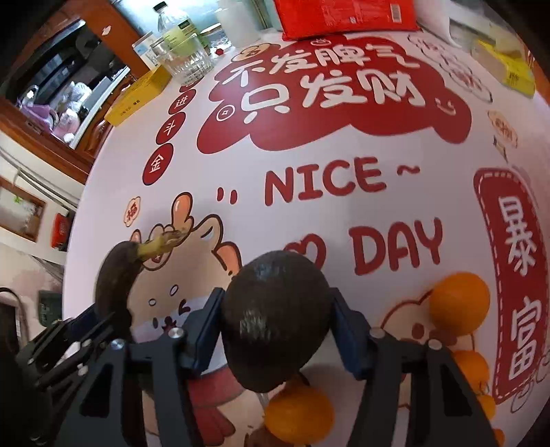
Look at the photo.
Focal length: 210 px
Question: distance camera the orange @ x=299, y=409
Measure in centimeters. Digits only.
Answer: 8.0

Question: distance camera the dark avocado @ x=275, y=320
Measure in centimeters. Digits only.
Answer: 8.2

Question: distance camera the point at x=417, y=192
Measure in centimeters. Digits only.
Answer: 12.6

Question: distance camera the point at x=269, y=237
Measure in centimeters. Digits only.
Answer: 15.0

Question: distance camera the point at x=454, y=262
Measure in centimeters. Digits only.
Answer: 10.4

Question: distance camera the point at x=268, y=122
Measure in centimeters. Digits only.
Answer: 18.7

